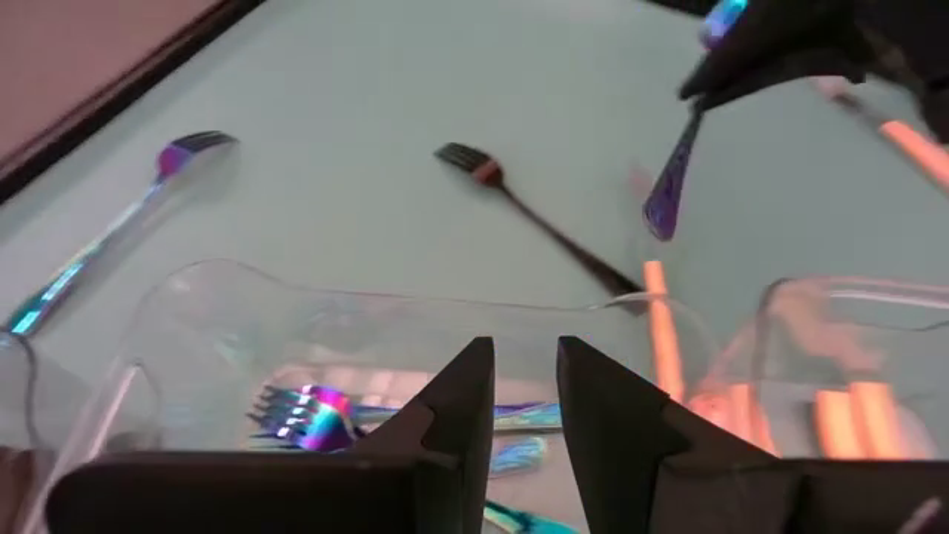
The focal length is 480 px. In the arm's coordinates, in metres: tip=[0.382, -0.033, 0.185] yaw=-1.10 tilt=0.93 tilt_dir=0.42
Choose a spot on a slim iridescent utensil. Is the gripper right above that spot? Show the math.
Slim iridescent utensil: at (24, 324)
Where the gripper would land: (475, 493)
Offset right in the image: about -0.293 m
Offset up in the image: about 0.097 m
Image right, in the arm's axes = (cos(yaw), sin(yaw)) = (cos(-1.10), sin(-1.10)) = (0.454, -0.891)
Image up, in the arm's axes = (-sin(yaw), cos(yaw)) = (0.891, 0.454)
Move = offset right * image right + offset up * image up = -0.293 * (0.454, -0.891) + 0.097 * (0.891, 0.454) = (-0.047, 0.305) m
Goal = tip + move = (0.382, -0.033) + (-0.047, 0.305) = (0.335, 0.272) m
Distance to move = sqrt((-0.047)^2 + 0.305^2) = 0.309 m
Lined up (within 0.02 m)? 0.309 >= 0.02, so no
